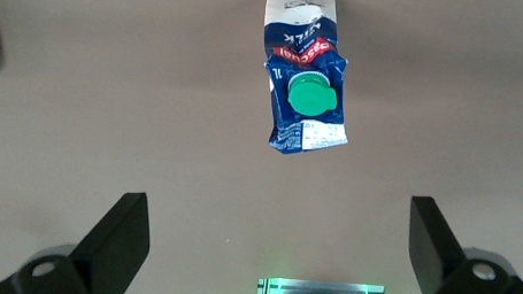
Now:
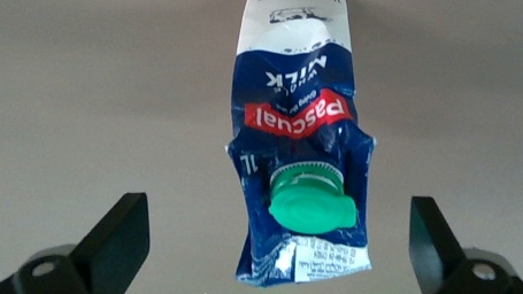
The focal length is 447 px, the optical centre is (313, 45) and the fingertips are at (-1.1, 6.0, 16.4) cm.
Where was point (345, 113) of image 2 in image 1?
[330, 48]
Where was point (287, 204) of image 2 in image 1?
[298, 95]
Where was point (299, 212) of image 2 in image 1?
[305, 100]
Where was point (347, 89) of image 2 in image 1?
[332, 40]
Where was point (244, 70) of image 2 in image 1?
[270, 32]
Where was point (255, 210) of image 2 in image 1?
[280, 101]
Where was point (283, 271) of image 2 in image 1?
[296, 142]
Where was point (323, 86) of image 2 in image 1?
[318, 36]
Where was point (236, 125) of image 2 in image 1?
[269, 55]
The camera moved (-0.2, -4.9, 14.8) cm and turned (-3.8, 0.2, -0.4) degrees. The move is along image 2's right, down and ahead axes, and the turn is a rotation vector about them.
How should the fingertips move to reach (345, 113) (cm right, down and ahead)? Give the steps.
In image 1: (330, 48)
Lens distortion: small
With the camera's turn undone = (330, 48) rotated by (3.8, -0.2, 0.4) degrees = (329, 18)
Shift in y = 18 − 113 = -95 px
Pixels from centre = 18 − 45 = -27 px
Depth = (focal length × move down − pixels from centre × move ahead) ÷ shift = (447 × (-4.9) − (-27) × 14.8) ÷ (-95) = (-2190.3 − (-399.6)) ÷ (-95) = -1790.7 ÷ (-95) = 18.8 cm
Right of the camera = (x − centre x) × depth ÷ focal length = (345 − 313) × 18.8 ÷ 447 = 1.3 cm
Down from the camera = (y − centre y) × depth ÷ focal length = (113 − 45) × 18.8 ÷ 447 = 2.9 cm
From the fingertips = (right, down, depth) − fingertips = (1.3, 2.9, 18.8) − (-1.1, 6.0, 16.4) = (2.4, -3.1, 2.4) cm
Is that point where the fingertips would close? no
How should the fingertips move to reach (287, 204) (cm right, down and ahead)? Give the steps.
In image 1: (298, 95)
Lens distortion: small
With the camera's turn undone = (298, 95) rotated by (3.8, -0.2, 0.4) degrees = (296, 65)
Shift in y = 65 − 204 = -139 px
Pixels from centre = 65 − 45 = 20 px
Depth = (focal length × move down − pixels from centre × move ahead) ÷ shift = (447 × (-4.9) − 20 × 14.8) ÷ (-139) = (-2190.3 − 296) ÷ (-139) = -2486.3 ÷ (-139) = 17.9 cm
Right of the camera = (x − centre x) × depth ÷ focal length = (287 − 313) × 17.9 ÷ 447 = -1.0 cm
Down from the camera = (y − centre y) × depth ÷ focal length = (204 − 45) × 17.9 ÷ 447 = 6.4 cm
From the fingertips = (right, down, depth) − fingertips = (-1.0, 6.4, 17.9) − (-1.1, 6.0, 16.4) = (0.1, 0.4, 1.5) cm
Is that point where the fingertips would close? maybe
